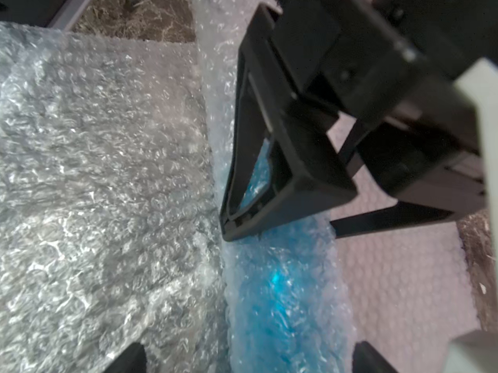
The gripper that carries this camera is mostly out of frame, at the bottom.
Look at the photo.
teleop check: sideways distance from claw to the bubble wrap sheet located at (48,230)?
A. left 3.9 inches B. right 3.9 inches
A
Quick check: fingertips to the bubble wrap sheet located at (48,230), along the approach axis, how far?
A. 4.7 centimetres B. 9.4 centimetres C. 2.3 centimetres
A
